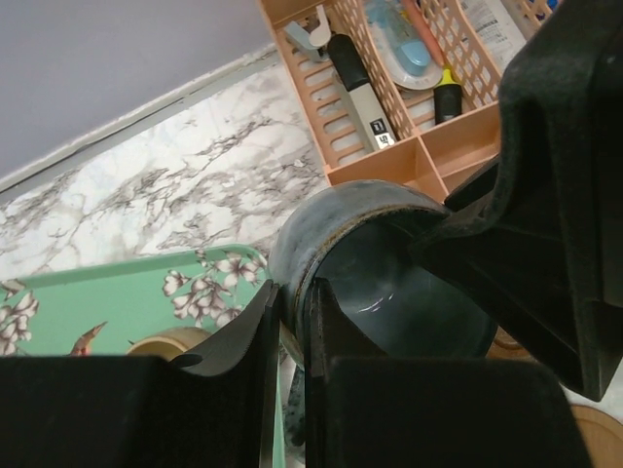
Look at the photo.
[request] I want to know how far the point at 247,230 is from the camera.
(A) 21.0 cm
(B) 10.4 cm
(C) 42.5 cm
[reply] (C) 42.5 cm
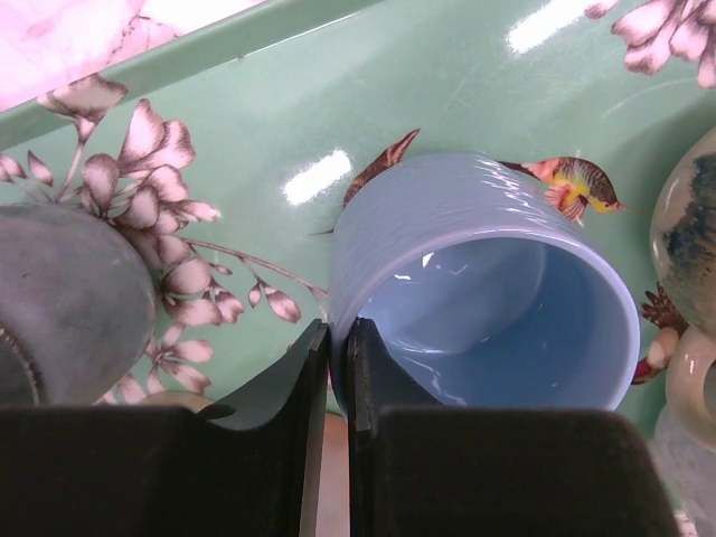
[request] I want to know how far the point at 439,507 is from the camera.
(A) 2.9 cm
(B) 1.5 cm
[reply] (A) 2.9 cm
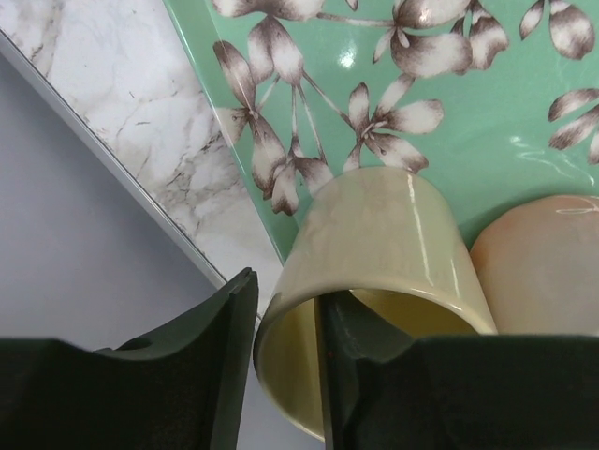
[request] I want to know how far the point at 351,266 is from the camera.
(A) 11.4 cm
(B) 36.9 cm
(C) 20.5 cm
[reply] (A) 11.4 cm
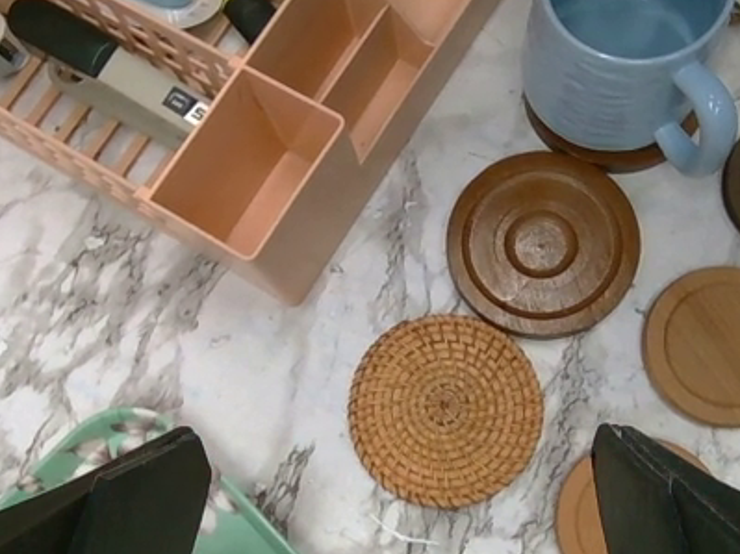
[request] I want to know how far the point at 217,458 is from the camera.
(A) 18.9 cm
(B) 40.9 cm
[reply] (B) 40.9 cm
